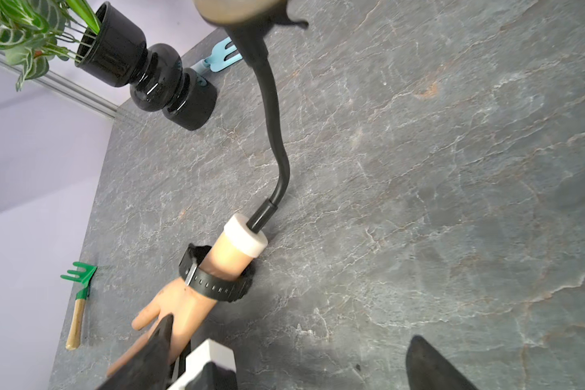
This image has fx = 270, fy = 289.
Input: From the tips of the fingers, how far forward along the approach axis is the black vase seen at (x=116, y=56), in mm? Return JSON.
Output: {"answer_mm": 349}
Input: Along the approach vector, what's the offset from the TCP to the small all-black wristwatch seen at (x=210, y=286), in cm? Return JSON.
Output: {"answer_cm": 13.8}
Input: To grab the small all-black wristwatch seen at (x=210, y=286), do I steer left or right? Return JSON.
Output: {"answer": "left"}
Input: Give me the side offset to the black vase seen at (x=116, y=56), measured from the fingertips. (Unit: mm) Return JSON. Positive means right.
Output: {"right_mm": -233}
